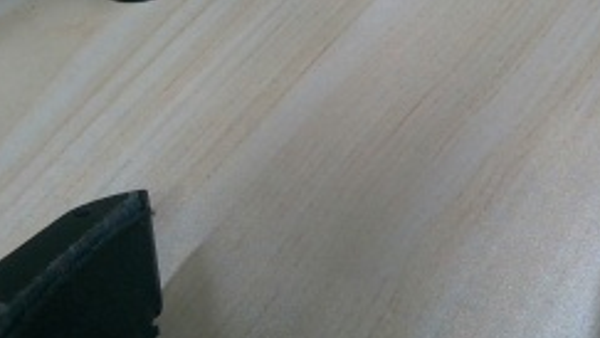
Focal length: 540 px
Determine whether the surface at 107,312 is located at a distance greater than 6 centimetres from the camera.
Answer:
yes
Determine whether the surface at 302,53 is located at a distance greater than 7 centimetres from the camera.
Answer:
yes
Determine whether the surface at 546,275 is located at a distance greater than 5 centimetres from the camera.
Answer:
yes
